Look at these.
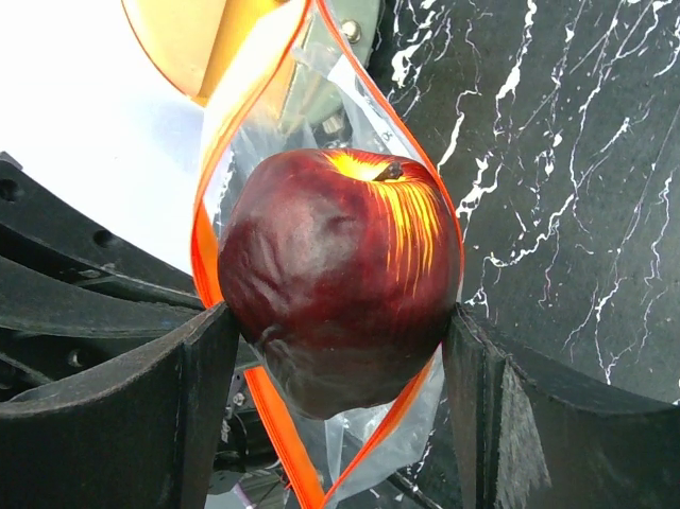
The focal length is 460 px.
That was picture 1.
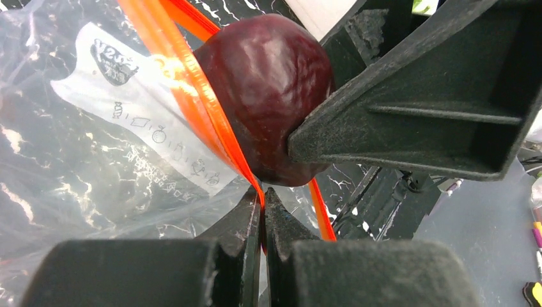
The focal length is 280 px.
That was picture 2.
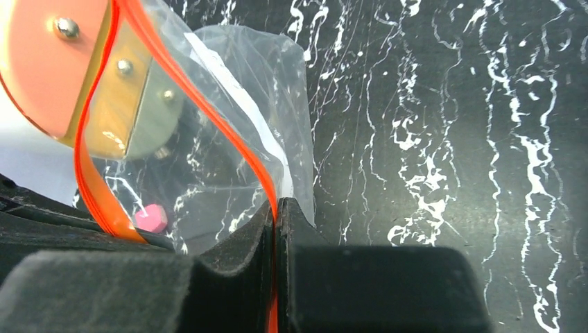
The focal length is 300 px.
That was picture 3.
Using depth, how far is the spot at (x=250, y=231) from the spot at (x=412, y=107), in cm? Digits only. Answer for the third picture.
33.1
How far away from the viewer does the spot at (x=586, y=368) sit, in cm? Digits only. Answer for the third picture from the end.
30.0
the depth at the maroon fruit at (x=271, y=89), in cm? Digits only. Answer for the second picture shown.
10.3
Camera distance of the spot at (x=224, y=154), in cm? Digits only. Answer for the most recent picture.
45.7
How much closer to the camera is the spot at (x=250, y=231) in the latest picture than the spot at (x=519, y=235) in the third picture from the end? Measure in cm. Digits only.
24.7
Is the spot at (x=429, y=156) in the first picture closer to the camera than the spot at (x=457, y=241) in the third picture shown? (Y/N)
N
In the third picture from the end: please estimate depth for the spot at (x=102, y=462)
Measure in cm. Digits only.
6.8
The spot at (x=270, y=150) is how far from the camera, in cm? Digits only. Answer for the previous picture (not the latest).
11.3
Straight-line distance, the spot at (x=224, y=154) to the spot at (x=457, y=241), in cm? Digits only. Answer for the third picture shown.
32.8
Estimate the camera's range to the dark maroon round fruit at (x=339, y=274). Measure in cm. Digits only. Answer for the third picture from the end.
11.1
